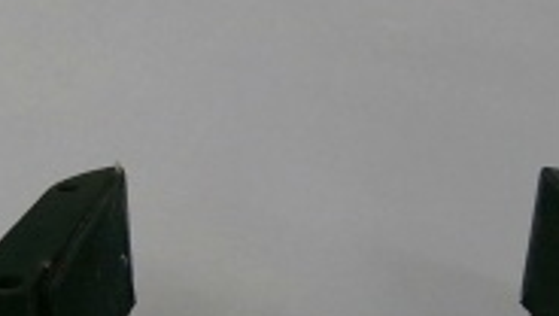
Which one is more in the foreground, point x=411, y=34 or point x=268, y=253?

point x=268, y=253

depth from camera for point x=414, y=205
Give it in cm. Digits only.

22.5

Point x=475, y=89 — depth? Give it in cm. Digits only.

27.1

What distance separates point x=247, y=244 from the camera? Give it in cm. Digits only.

21.4

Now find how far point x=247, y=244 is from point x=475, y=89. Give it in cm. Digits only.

12.1

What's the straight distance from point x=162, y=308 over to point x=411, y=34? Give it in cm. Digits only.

17.3

